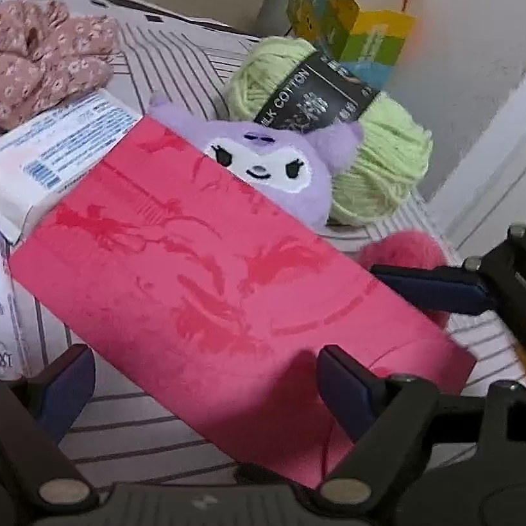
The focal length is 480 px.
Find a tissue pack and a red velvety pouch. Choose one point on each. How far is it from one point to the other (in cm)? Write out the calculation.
Tissue pack: pixel (49, 154), depth ≈ 19.9 cm
Red velvety pouch: pixel (215, 295), depth ≈ 17.9 cm
Offset across the image ≈ 9.2 cm
Depth offset = 19.9 - 17.9 = 2.0 cm
Total distance = √(offset across the image² + depth offset²) = √(9.2² + 2.0²) = 9.4 cm
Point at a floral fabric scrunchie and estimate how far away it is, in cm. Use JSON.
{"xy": [29, 56], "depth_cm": 22.9}
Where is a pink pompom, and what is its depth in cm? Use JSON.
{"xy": [407, 255], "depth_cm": 21.2}
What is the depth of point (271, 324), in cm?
17.6
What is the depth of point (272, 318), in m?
0.177
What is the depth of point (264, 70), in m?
0.244
